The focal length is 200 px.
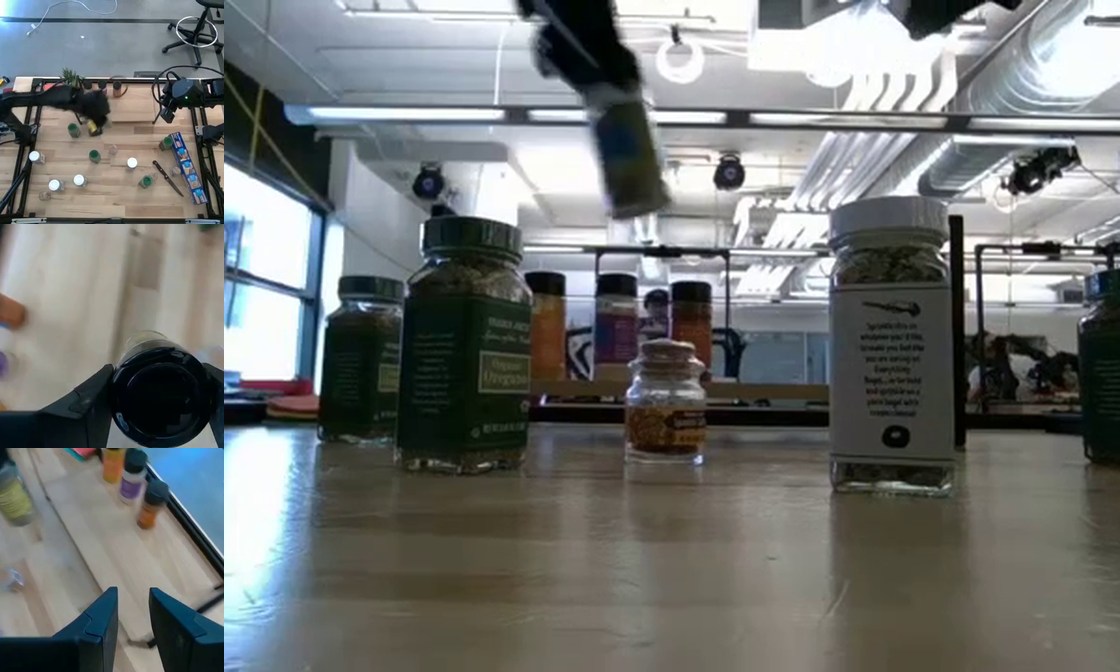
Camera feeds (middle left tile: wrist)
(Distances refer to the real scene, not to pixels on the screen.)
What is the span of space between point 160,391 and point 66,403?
0.121 feet

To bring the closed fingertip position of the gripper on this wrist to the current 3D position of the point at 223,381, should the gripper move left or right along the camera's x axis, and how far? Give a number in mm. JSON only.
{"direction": "right", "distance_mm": 20}

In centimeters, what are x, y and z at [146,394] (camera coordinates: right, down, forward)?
(1.4, 2.4, 8.1)

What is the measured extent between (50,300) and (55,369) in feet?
0.356

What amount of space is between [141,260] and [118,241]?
0.058 metres

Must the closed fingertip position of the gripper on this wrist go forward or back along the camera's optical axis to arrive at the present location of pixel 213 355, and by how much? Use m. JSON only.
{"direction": "forward", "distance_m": 0.158}

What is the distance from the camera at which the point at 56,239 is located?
0.350 meters

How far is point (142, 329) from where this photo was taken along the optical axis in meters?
0.344

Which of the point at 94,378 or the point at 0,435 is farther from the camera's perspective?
the point at 94,378

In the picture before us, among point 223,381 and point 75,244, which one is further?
point 75,244

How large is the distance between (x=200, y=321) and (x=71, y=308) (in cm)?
21.5

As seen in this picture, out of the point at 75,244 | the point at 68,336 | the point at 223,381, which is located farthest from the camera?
the point at 75,244

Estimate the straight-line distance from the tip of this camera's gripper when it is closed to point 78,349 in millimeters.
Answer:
216

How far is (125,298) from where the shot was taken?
358 millimetres

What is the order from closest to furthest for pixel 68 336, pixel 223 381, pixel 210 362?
pixel 223 381, pixel 210 362, pixel 68 336

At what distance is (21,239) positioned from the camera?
0.362 meters

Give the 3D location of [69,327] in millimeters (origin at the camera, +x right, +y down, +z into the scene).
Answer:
(-64, -14, 319)

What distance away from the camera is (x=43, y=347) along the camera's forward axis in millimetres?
320

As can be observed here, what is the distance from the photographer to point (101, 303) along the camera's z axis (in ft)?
1.042

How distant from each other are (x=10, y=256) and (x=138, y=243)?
22.2cm

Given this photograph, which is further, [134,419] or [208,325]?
[208,325]

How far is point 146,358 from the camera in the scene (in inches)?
3.20

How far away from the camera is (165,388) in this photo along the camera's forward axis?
0.080 metres

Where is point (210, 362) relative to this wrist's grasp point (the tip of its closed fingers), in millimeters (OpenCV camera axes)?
(110, 16, 154)

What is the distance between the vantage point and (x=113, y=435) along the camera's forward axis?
321 millimetres

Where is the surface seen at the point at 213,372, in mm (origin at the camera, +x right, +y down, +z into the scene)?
(46, 16, 85)

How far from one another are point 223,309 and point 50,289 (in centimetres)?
28.9
